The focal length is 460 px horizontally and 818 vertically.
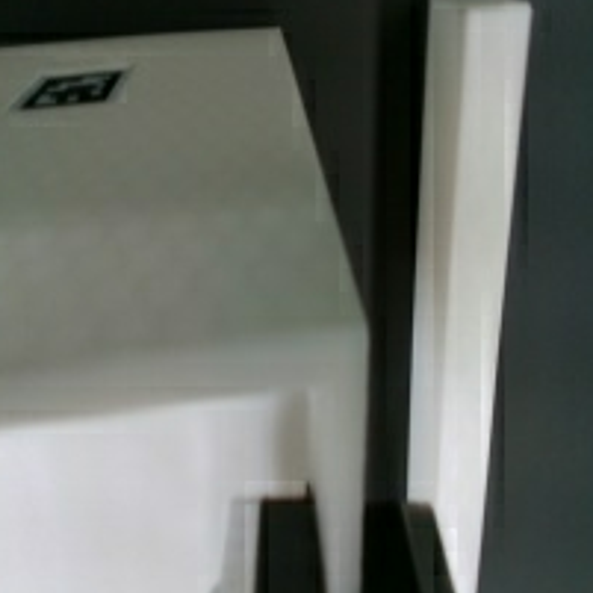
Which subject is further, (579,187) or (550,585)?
(550,585)

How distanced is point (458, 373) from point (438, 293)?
0.058 feet

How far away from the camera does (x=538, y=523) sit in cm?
23.5

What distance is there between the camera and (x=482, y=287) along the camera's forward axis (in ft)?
0.531

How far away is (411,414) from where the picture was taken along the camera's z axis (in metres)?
0.205

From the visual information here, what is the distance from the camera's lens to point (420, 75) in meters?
0.172

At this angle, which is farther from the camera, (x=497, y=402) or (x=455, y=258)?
(x=497, y=402)

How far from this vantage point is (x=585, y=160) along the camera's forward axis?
18.9 centimetres

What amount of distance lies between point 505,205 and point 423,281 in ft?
0.124

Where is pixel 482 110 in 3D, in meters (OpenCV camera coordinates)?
(0.059, -0.033, 0.147)

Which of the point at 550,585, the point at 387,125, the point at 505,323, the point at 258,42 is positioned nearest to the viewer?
the point at 258,42

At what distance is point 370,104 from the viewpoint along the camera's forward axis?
0.566 feet

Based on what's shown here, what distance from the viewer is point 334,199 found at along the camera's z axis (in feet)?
0.590

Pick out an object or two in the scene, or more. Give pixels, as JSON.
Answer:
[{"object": "housing", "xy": [140, 287]}]

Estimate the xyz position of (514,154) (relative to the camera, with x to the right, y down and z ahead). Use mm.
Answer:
(71, -26, 152)

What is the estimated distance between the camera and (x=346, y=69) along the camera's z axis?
0.168 metres

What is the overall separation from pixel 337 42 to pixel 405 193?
1.71 inches
